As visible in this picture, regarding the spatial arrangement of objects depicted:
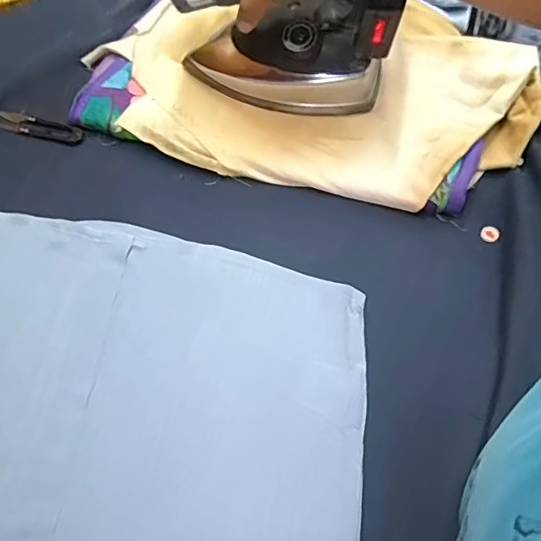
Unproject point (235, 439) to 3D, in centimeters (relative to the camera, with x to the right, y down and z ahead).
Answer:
(-2.9, 14.0, 41.5)

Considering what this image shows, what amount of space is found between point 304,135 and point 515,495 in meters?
0.36

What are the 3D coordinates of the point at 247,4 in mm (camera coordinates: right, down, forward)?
(-18, -211, 411)

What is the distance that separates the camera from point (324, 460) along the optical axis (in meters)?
0.40

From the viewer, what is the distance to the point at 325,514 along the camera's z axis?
0.39 meters

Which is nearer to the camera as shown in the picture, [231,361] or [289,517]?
[289,517]

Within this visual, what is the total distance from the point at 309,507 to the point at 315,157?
306 mm

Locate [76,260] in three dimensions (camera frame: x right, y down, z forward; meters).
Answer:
(-0.179, -0.009, 0.472)

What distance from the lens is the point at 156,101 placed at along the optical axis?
1.703 feet

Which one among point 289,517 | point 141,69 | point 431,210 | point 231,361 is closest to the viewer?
point 289,517

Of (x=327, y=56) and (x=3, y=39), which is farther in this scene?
(x=3, y=39)

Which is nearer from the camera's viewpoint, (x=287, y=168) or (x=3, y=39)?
(x=287, y=168)

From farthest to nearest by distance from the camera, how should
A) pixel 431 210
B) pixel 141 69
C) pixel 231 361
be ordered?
pixel 141 69 > pixel 431 210 > pixel 231 361

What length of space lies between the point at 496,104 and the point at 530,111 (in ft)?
0.11

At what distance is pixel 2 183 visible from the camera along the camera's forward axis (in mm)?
512

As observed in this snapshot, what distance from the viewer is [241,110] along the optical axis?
0.51 meters

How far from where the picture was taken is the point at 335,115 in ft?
1.65

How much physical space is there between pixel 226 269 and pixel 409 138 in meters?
0.21

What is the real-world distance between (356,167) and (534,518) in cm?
33.0

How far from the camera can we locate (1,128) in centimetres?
53.7

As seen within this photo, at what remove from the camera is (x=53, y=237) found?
48.0cm

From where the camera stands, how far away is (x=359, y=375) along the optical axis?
413 mm

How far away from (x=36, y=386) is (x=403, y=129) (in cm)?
40.3
